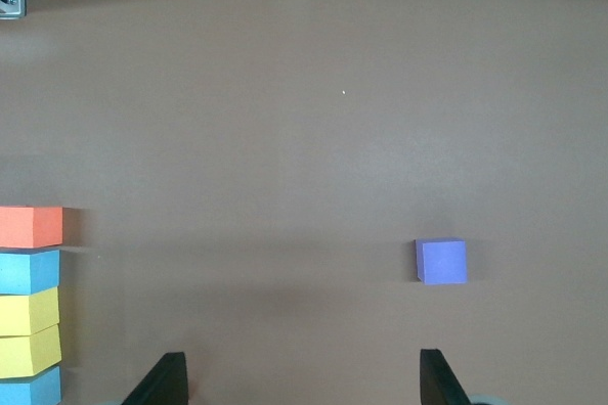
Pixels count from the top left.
1. Tell me whether the purple cube at x=440, y=257 is left or right of the end effector.
Right.
2. What's the z-distance of the purple cube at x=440, y=257 from the camera?
55.5 cm.
